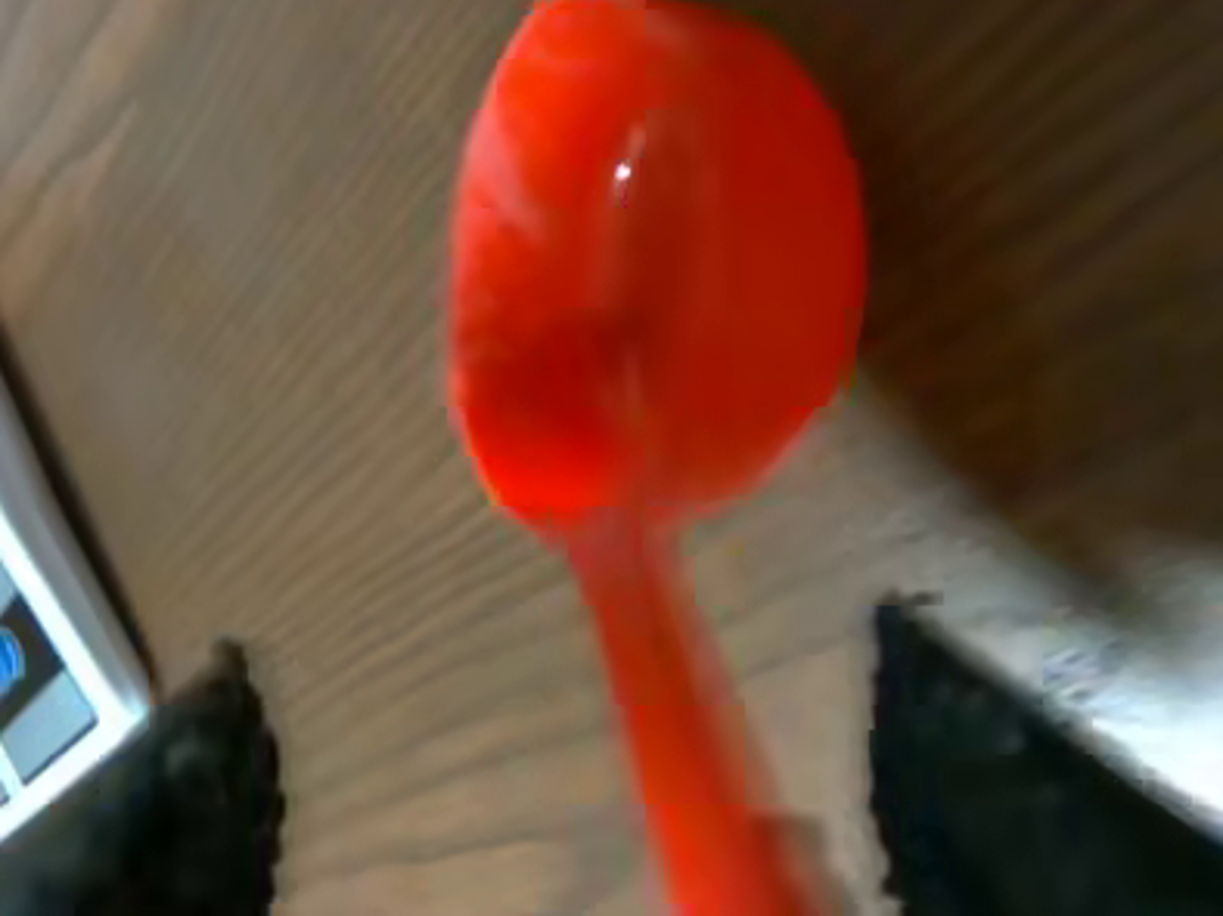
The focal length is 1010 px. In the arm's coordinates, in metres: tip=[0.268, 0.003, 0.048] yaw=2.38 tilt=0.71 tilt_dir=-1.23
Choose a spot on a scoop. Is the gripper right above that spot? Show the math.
Scoop: at (659, 218)
Where the gripper would land: (804, 564)
Error right in the picture ≈ 0.003 m
Error up in the picture ≈ 0.049 m
Picture right, in the arm's axes = (cos(yaw), sin(yaw)) = (cos(2.38), sin(2.38)) = (-0.724, 0.690)
Picture up, in the arm's axes = (-sin(yaw), cos(yaw)) = (-0.690, -0.724)
Move = error right × picture right + error up × picture up = 0.003 × (-0.724, 0.690) + 0.049 × (-0.690, -0.724) = (-0.036, -0.033) m
Goal = tip + move = (0.268, 0.003) + (-0.036, -0.033) = (0.232, -0.030) m
Distance to move = √((-0.036)² + (-0.033)²) = 0.049 m
Lined up (within 0.02 m)? 0.049 ≥ 0.02, so no
